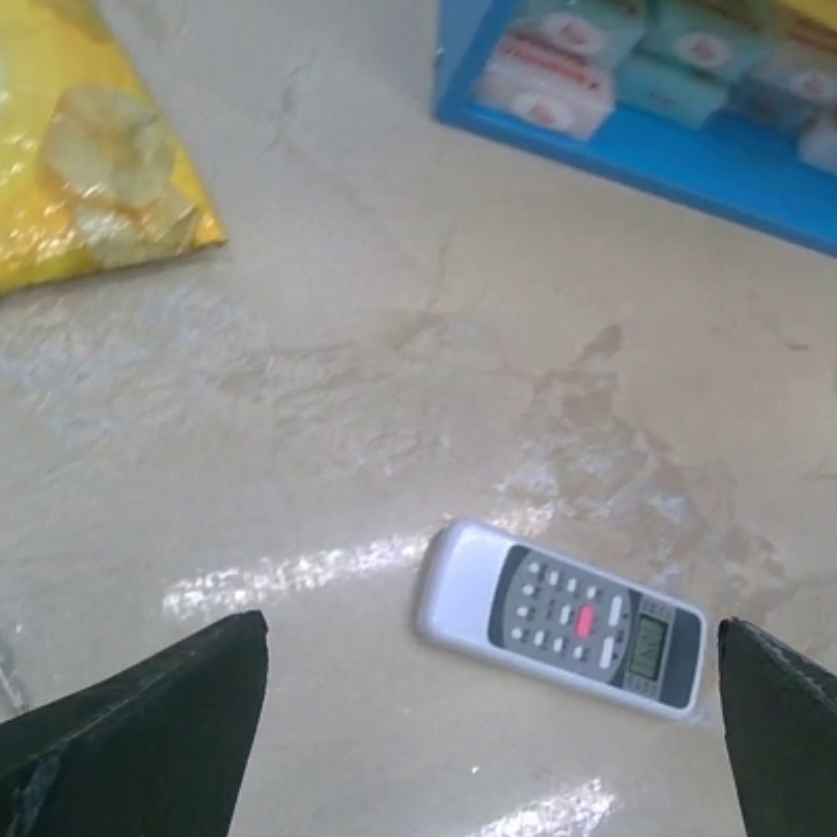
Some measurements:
**Which way, right or left, should the yellow chips bag at (17, 163) be shifted to be centred horizontally in the image?**
right

**The white remote control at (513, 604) doesn't move. Which way, right or left, does the yellow chips bag at (17, 163) need to travel in the image to reach it?**
right

**Compared to the yellow chips bag at (17, 163), is the white remote control down or up on screen?**
down

